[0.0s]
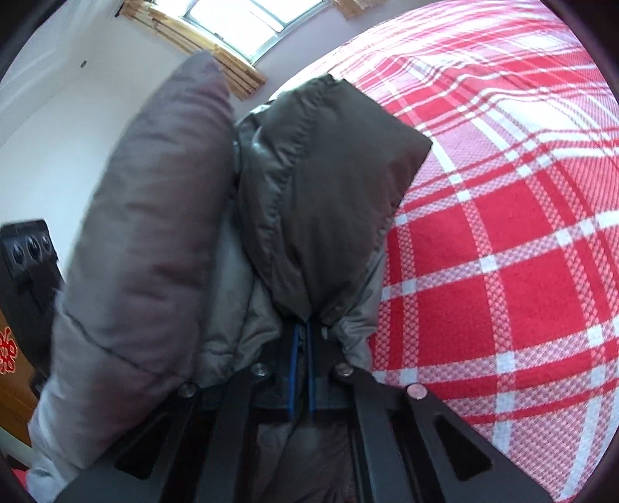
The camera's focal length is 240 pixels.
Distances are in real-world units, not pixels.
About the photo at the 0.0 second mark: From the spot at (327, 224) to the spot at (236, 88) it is 2.30 m.
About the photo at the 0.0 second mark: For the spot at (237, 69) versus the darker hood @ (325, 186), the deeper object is the spot at (237, 69).
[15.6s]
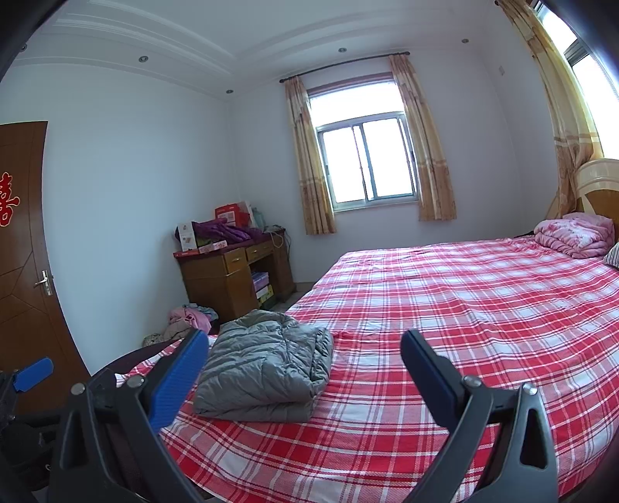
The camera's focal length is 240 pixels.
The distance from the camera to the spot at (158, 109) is 1.64 m.
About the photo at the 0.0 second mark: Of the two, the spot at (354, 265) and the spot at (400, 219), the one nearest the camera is the spot at (354, 265).
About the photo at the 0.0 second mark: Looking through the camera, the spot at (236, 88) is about 1.66 m away.
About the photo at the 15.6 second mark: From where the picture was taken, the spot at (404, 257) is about 1.28 m away.
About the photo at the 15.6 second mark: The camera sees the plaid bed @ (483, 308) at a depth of 0.54 m.
